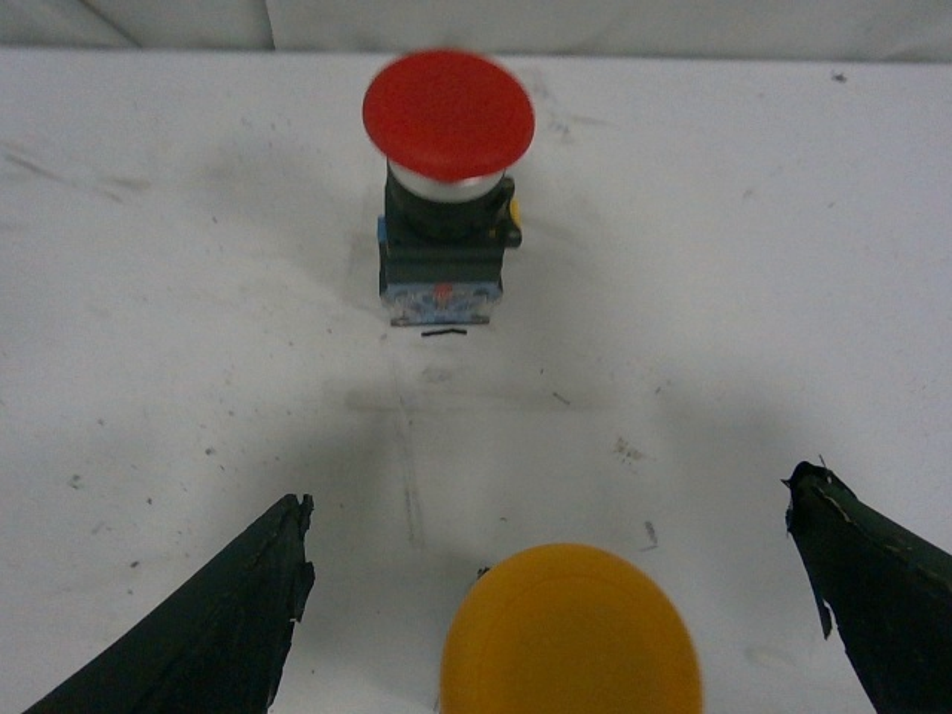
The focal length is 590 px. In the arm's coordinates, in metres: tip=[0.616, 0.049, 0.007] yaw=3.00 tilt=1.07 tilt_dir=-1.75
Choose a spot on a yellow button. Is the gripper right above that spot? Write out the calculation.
Yellow button: pixel (573, 632)
Going straight down, the gripper lands at: (485, 579)
Offset right in the image ≈ 0.005 m
Offset up in the image ≈ -0.021 m
Image right, in the arm's axes = (cos(yaw), sin(yaw)) = (cos(3.00), sin(3.00)) = (-0.990, 0.141)
Image up, in the arm's axes = (-sin(yaw), cos(yaw)) = (-0.141, -0.990)
Move = offset right × image right + offset up × image up = 0.005 × (-0.990, 0.141) + (-0.021) × (-0.141, -0.990) = (-0.002, 0.021) m
Goal = tip + move = (0.616, 0.049) + (-0.002, 0.021) = (0.614, 0.070) m
Length of the move = √((-0.002)² + 0.021²) = 0.021 m
Lined up (within 0.02 m)? 0.021 ≥ 0.02, so no
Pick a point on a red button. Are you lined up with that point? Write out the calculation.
Red button: pixel (449, 174)
Going straight down, the gripper lands at: (485, 579)
Offset right in the image ≈ -0.015 m
Offset up in the image ≈ 0.070 m
Image right, in the arm's axes = (cos(yaw), sin(yaw)) = (cos(3.00), sin(3.00)) = (-0.990, 0.141)
Image up, in the arm's axes = (-sin(yaw), cos(yaw)) = (-0.141, -0.990)
Move = offset right × image right + offset up × image up = -0.015 × (-0.990, 0.141) + 0.070 × (-0.141, -0.990) = (0.005, -0.071) m
Goal = tip + move = (0.616, 0.049) + (0.005, -0.071) = (0.621, -0.022) m
Length of the move = √(0.005² + (-0.071)²) = 0.071 m
Lined up (within 0.02 m)? 0.071 ≥ 0.02, so no
